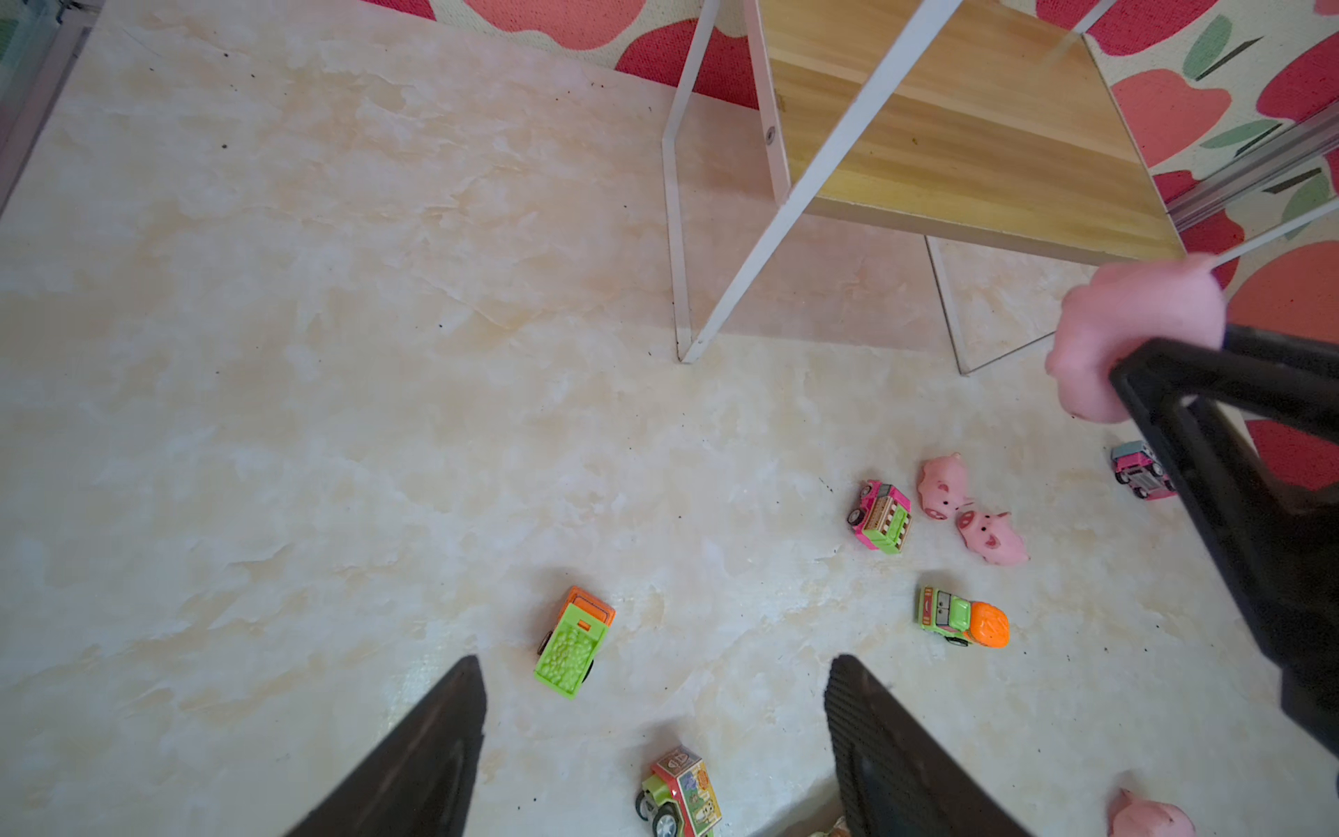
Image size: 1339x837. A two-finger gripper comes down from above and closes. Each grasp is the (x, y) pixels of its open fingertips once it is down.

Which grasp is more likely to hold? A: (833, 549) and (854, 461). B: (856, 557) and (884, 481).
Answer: B

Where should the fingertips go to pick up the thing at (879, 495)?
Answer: [[855, 560], [870, 469]]

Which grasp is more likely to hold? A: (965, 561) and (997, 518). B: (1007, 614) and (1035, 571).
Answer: A

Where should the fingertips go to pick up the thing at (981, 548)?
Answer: [[948, 545], [996, 507]]

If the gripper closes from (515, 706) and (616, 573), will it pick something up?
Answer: Yes

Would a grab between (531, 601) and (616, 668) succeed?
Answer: Yes

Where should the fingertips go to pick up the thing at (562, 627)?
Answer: [[536, 614], [607, 659]]

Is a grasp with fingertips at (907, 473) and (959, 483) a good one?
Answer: Yes

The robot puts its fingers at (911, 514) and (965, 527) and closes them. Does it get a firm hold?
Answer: No

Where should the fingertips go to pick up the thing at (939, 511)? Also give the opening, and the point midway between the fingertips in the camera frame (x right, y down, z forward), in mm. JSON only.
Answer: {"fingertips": [[928, 539], [939, 437]], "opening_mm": 86, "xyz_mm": [225, 60, 383]}

